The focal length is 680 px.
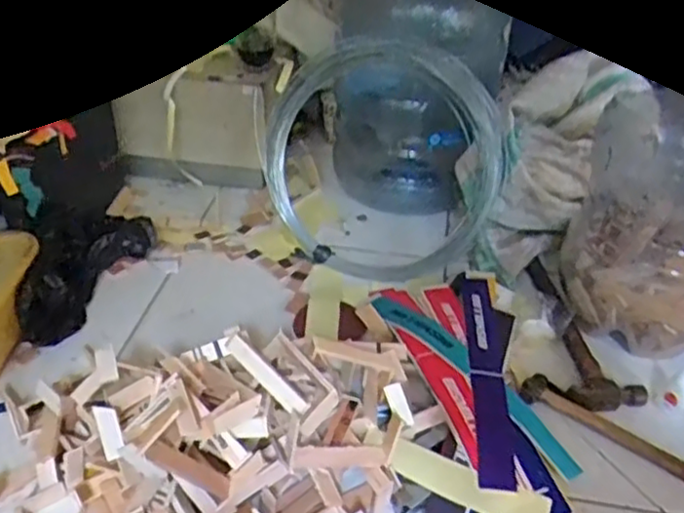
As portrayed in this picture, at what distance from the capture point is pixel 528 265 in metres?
0.955

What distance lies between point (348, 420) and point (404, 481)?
0.081 m

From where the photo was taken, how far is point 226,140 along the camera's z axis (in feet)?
3.413

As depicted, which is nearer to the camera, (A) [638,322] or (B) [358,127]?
(A) [638,322]

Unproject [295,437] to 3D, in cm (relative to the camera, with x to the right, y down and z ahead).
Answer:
(-4.2, 16.6, 62.3)

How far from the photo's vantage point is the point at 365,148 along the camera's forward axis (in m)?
1.068

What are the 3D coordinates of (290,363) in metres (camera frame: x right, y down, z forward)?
(-0.053, 0.110, 0.700)

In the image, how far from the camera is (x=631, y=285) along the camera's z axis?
2.631ft

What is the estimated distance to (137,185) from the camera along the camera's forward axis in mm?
1106

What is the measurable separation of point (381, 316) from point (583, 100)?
0.497m

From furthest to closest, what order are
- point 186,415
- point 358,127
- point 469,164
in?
point 358,127, point 469,164, point 186,415

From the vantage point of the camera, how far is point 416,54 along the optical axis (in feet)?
2.874

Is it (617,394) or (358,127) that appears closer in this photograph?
(617,394)

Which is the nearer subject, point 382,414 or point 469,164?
point 382,414

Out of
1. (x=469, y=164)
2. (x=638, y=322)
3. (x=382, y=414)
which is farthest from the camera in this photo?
(x=469, y=164)

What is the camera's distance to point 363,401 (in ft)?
2.422

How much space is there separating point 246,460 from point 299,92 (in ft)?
1.754

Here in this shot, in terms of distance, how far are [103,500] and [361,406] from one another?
26.8 cm

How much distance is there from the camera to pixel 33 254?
0.810 m

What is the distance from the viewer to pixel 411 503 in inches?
26.15

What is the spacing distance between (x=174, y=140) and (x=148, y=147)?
2.01 inches

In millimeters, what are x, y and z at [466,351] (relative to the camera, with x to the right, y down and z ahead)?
(147, 113, 806)

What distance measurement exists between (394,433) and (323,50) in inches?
22.16
